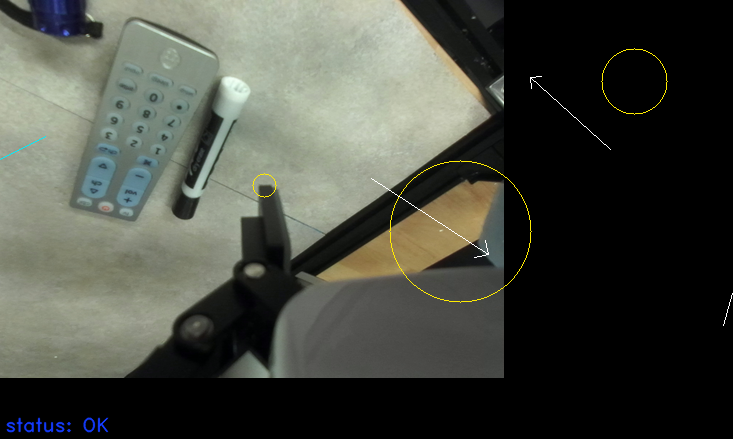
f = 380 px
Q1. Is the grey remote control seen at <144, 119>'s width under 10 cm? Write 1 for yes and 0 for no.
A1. 1

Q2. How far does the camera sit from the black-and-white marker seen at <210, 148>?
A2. 24.3 cm

